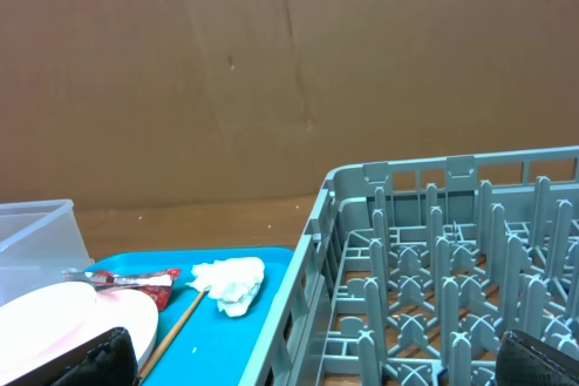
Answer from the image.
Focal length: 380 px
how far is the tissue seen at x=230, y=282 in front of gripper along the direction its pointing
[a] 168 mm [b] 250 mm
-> [b] 250 mm
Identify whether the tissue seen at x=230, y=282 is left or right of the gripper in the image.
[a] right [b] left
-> [b] left
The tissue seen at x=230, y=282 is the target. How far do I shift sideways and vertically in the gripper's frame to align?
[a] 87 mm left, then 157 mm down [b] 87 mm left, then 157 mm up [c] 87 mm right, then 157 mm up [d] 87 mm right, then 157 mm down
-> [a] 87 mm left, then 157 mm down
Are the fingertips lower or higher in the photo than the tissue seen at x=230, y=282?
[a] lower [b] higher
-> [a] lower
